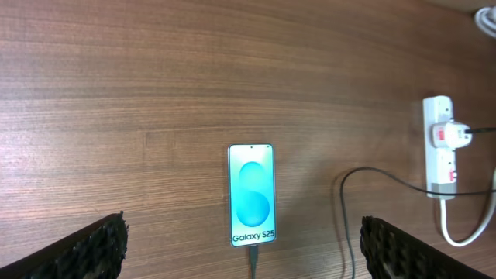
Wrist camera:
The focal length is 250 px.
how far ahead along the gripper direction is the phone at [250, 157]
In mm, please. Leave out the unit.

250

what's the side-to-side gap from the fingers to the phone at [250, 157]
In mm, please. Leave out the unit. Count right as positive.

3

